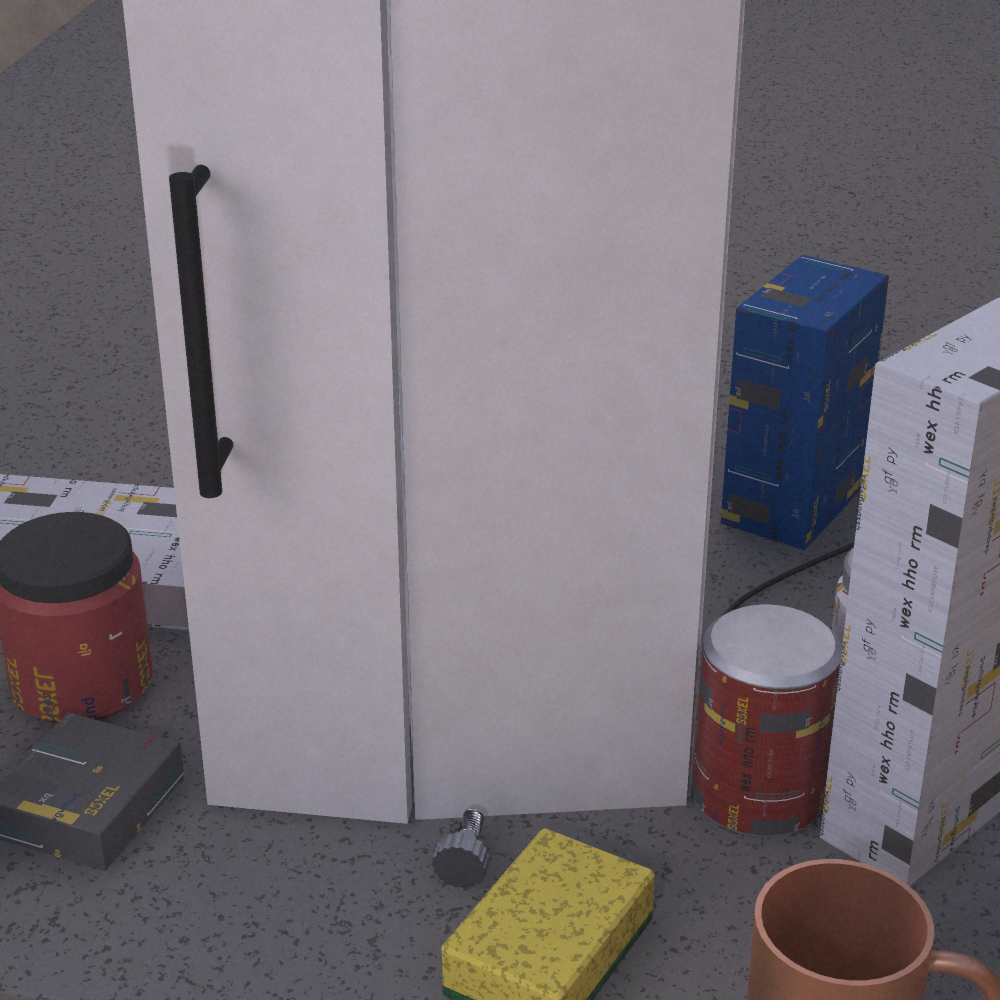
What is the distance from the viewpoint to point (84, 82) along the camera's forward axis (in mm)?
2102

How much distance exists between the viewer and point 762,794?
1008mm

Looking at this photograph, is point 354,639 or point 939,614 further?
point 354,639

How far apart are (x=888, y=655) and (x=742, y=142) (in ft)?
3.609

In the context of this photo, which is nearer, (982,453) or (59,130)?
(982,453)

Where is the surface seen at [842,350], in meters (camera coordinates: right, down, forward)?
(0.224, -0.098, 1.224)

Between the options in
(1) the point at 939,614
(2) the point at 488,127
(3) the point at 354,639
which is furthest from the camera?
(3) the point at 354,639

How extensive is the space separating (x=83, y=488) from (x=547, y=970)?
1.787 feet

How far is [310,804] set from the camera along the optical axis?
3.401 ft

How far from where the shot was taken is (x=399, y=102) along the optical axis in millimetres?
826

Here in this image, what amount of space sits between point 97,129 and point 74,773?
1102 millimetres

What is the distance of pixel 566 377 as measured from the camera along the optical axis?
0.904 meters

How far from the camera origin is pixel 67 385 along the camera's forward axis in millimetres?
1482

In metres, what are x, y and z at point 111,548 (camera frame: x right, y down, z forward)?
(-0.227, 0.028, 1.090)

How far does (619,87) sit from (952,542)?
264mm

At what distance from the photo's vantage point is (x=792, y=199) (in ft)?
5.937

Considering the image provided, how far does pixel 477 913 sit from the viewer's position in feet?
3.054

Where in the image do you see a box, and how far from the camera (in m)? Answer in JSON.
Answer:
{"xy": [87, 790], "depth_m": 1.021}

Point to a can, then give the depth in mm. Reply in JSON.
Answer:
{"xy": [765, 719], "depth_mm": 982}
